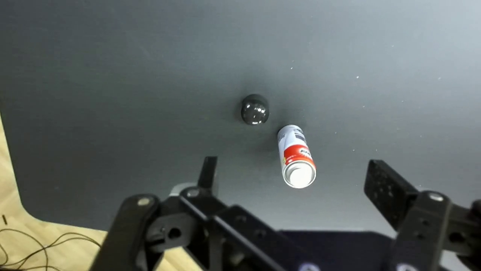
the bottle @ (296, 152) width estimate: 4.9 cm
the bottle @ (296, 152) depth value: 44.6 cm
